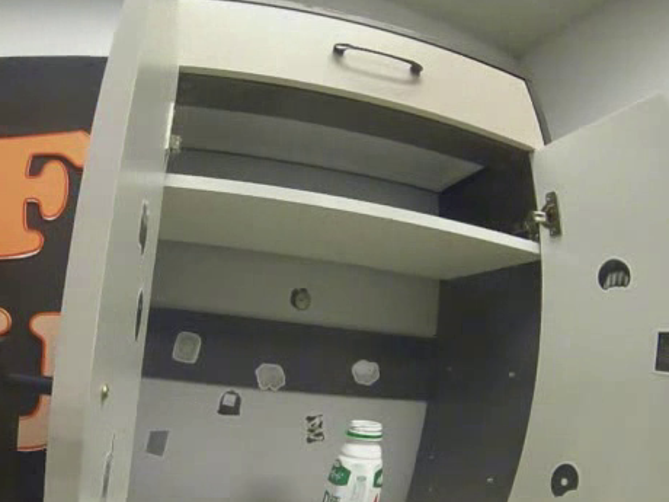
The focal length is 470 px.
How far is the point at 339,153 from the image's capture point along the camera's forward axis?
738 millimetres

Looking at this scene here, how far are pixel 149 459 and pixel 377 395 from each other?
0.39 meters

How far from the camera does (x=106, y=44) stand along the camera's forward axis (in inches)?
40.05

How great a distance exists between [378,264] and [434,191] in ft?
0.72

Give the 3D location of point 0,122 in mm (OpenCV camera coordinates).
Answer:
(-707, -373, 824)

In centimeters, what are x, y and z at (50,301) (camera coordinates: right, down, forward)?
(-54.1, 10.1, 76.6)

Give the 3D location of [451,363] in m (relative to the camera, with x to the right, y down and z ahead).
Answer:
(0.204, 0.195, 0.743)

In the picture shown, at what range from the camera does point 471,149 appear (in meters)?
0.67

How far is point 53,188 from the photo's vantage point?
2.701 feet

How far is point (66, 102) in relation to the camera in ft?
2.93

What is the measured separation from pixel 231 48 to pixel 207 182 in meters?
0.20

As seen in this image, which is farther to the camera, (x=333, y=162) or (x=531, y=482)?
(x=333, y=162)

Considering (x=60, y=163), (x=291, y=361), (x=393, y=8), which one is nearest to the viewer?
(x=291, y=361)

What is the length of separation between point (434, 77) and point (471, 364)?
0.47 meters

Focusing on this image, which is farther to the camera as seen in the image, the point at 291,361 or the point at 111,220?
the point at 291,361

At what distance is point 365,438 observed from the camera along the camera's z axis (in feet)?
1.53

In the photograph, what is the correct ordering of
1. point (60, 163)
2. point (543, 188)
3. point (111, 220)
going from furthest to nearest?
point (60, 163) > point (543, 188) > point (111, 220)

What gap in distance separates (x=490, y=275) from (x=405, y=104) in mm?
311

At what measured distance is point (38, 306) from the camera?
2.481 feet

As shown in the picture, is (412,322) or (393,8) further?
(393,8)

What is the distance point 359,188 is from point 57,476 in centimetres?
74.1

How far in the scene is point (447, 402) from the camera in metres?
0.72

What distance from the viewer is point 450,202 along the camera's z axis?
82.9 cm
